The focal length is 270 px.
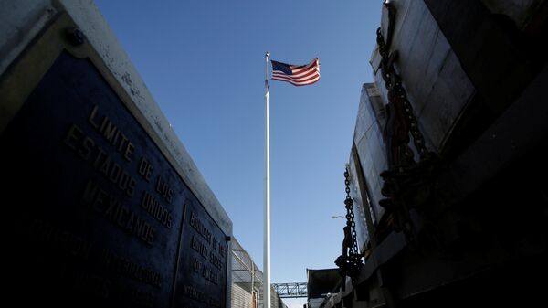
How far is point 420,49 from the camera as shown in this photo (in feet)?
9.52

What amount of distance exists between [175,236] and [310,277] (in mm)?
10733

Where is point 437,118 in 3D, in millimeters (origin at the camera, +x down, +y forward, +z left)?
(-356, 2695, -1639)

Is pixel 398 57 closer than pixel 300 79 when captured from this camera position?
Yes

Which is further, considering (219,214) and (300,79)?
(300,79)

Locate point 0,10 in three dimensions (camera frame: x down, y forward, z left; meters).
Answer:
(-0.69, 1.29, 1.31)

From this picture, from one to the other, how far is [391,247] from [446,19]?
1.96 meters

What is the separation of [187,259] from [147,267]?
79cm

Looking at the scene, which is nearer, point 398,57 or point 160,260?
point 160,260

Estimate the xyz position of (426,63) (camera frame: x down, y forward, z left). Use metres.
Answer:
(-0.94, 2.81, -1.60)

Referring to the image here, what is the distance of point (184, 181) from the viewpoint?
318 cm

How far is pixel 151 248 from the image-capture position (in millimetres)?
2340

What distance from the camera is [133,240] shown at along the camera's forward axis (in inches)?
82.7

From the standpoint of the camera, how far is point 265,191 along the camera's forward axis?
925 centimetres

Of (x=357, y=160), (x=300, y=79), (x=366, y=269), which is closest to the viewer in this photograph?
(x=366, y=269)

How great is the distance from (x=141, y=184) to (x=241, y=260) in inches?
345

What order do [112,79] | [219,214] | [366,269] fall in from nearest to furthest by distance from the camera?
1. [112,79]
2. [366,269]
3. [219,214]

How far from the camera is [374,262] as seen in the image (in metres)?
2.92

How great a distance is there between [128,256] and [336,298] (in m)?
4.93

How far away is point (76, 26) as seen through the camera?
5.46 ft

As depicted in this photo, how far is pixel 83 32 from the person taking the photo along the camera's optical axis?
70.5 inches

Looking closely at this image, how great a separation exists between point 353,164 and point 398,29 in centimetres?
314

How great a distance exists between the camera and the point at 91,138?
5.69 ft
